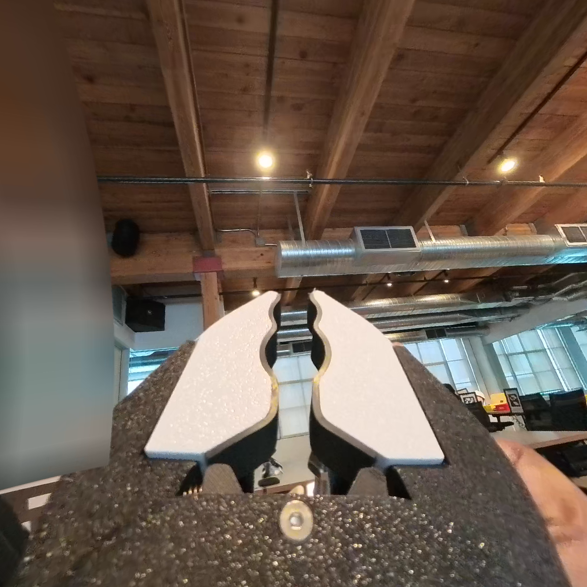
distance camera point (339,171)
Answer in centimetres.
271

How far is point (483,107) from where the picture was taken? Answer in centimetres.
264

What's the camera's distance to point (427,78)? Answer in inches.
97

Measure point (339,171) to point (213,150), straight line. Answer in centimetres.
114

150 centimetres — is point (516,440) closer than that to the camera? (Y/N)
N

